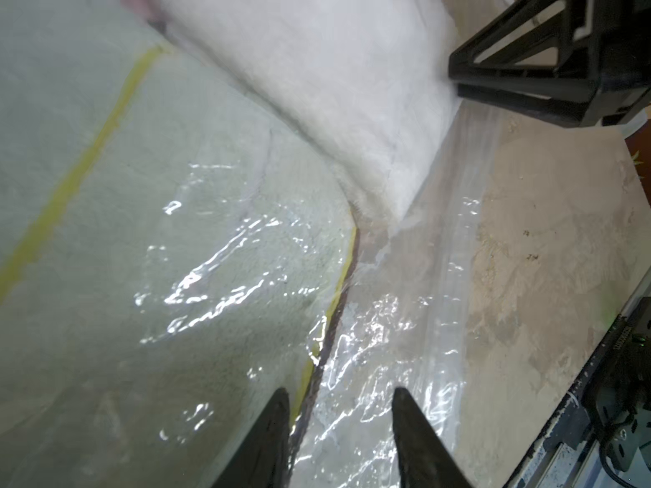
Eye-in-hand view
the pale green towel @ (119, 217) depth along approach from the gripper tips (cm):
2
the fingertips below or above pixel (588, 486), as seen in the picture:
above
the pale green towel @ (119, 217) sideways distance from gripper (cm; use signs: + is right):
-7
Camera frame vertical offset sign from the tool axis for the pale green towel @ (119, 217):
up
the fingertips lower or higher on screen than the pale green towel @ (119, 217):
lower
